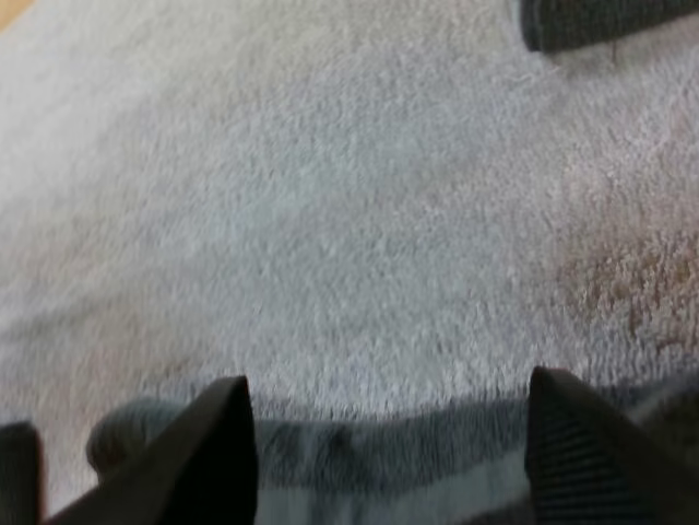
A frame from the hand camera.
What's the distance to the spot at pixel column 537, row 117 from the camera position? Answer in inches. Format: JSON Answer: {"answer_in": 8.4}
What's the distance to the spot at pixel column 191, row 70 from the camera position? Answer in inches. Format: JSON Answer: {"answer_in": 13.6}
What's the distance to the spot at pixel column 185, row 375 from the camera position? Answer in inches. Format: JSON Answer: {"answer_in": 12.4}
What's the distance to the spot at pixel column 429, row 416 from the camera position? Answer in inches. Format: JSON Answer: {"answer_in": 9.0}
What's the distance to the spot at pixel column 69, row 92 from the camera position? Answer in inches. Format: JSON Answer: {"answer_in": 16.9}
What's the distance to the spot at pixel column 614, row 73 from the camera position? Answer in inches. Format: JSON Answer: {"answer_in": 7.9}
